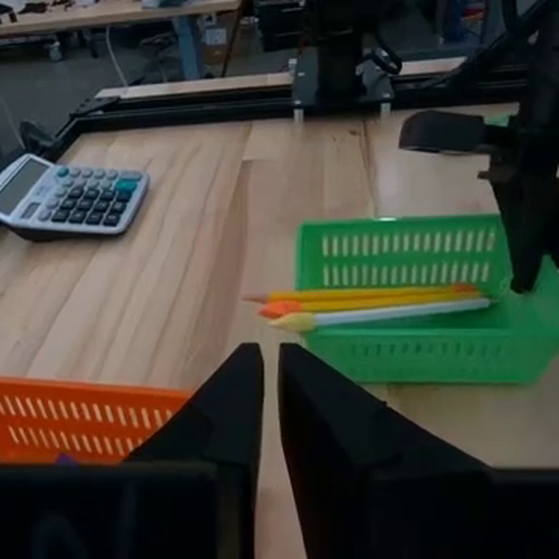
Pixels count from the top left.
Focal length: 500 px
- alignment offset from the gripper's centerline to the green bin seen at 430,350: right: 9.7 cm; down: 7.0 cm
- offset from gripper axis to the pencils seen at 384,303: right: 8.4 cm; down: 6.3 cm
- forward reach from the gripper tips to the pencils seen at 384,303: 19.3 cm
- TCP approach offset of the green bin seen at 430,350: 14.6 cm
